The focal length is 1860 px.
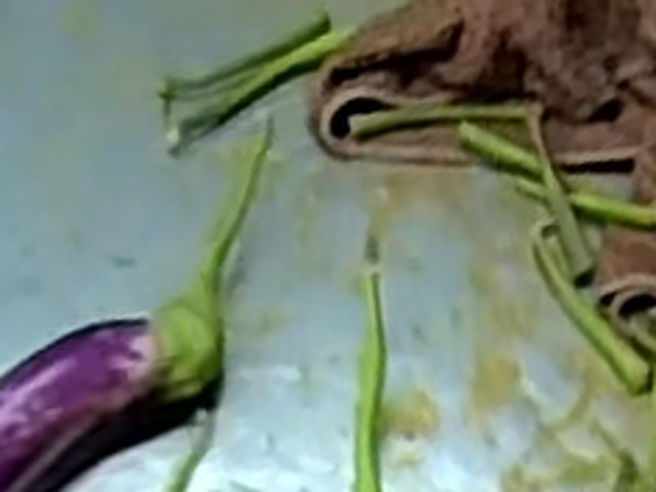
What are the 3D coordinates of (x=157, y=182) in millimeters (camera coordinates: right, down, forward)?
(-69, -26, 752)

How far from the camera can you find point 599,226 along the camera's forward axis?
724mm

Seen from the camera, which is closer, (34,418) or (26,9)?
(34,418)

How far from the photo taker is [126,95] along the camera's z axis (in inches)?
30.62

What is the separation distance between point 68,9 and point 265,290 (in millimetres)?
176

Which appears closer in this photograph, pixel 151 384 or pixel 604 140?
pixel 151 384

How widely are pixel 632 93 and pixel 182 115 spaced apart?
0.187 meters

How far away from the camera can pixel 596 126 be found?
2.511 feet

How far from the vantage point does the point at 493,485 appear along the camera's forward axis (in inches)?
25.98

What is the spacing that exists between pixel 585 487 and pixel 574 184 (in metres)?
0.142

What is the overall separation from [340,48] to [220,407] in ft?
0.574

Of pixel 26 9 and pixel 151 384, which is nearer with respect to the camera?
pixel 151 384

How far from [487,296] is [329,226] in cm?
6.8

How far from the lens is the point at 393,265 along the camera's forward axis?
2.352ft

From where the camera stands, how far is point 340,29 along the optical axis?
0.797 metres

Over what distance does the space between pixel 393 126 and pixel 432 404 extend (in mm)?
127

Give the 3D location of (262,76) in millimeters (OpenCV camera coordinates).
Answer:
(-27, -71, 777)

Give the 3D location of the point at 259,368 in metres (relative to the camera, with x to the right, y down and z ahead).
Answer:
(-0.025, 0.045, 0.688)

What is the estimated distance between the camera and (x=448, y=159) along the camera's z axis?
0.747 m

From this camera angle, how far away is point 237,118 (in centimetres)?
76.5

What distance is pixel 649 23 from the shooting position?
0.767m
